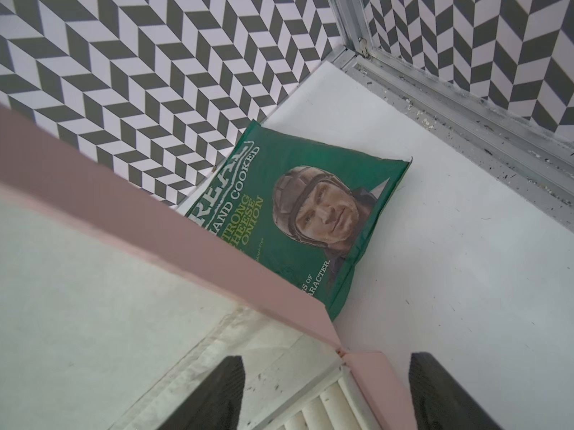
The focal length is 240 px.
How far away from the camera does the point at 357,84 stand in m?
0.323

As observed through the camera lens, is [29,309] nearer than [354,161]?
Yes

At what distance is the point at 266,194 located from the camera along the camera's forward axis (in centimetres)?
28.8

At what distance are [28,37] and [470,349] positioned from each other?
481mm

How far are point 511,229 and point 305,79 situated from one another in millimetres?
341

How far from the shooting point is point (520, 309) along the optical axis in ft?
0.480

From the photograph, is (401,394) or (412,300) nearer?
(401,394)

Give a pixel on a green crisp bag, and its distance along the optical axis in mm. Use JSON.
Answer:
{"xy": [304, 208], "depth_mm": 244}

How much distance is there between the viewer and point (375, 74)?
0.326 metres

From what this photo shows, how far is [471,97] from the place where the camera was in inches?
9.86

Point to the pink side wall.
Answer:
(379, 379)

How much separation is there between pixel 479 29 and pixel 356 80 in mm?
147

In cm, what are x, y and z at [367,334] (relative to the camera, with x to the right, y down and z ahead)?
(6.5, 8.9, 18.3)

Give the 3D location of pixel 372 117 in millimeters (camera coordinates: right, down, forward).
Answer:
(105, -110, 287)

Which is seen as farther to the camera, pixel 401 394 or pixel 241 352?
pixel 401 394

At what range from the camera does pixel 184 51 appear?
0.327m

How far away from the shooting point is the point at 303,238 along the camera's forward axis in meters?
0.231

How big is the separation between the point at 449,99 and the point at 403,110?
0.050 m

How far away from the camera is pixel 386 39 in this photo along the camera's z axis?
321mm
